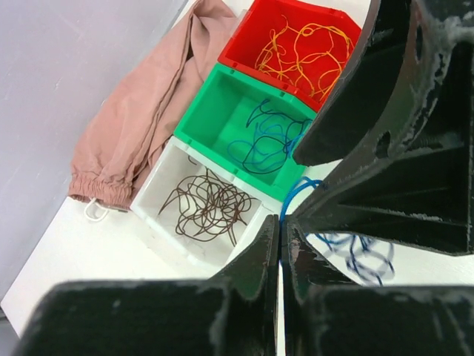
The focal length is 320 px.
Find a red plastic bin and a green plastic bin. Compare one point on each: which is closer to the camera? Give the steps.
Red plastic bin: pixel (244, 40), depth: about 46.1 cm
Green plastic bin: pixel (242, 111), depth: about 50.9 cm
Comparison: 46.1 < 50.9
Closer to the camera: red plastic bin
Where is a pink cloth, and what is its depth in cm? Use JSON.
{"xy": [131, 127], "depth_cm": 49.8}
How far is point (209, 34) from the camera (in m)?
0.485
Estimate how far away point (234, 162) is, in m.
0.484
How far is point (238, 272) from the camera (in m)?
0.080
